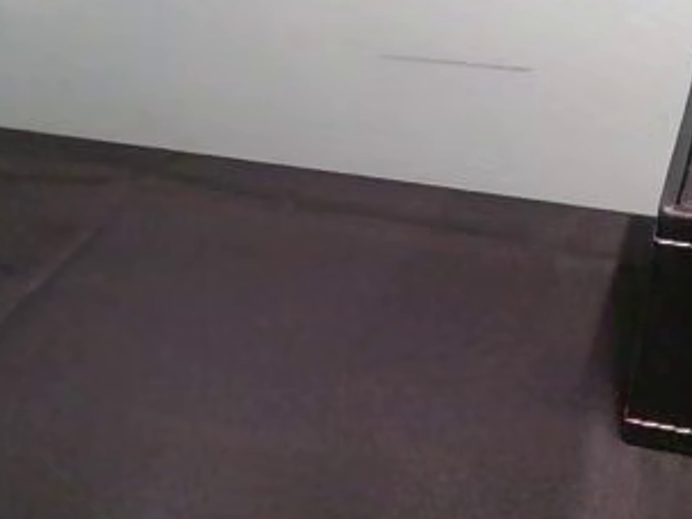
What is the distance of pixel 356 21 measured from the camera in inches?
28.25

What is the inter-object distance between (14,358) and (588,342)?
9.06 inches

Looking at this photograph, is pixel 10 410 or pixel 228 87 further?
pixel 228 87

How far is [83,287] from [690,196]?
0.265 meters

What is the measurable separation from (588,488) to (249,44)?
0.565 metres

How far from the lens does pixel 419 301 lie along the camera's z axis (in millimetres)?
381

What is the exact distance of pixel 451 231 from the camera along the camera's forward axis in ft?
1.385

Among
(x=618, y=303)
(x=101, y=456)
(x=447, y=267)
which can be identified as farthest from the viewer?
(x=447, y=267)

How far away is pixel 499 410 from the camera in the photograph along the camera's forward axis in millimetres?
325

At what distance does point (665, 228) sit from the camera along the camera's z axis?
25.5cm

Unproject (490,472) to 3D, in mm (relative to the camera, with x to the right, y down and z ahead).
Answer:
(49, 72, 300)

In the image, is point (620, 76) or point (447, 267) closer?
point (447, 267)

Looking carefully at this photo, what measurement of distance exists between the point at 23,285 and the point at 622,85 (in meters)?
0.453

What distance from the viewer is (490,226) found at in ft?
1.390

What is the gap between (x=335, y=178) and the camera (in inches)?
18.47

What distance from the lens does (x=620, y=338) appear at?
35.2 centimetres

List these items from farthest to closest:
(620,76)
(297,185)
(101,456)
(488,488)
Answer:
(620,76) > (297,185) > (101,456) > (488,488)

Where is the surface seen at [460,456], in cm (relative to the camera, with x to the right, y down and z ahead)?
(4.0, 6.8, 30.8)

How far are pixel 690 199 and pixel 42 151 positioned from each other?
0.380 meters

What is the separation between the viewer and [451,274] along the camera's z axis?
39.5cm

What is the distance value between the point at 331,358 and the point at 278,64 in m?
0.464

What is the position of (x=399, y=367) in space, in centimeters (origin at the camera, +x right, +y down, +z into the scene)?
(2.1, 4.2, 34.7)
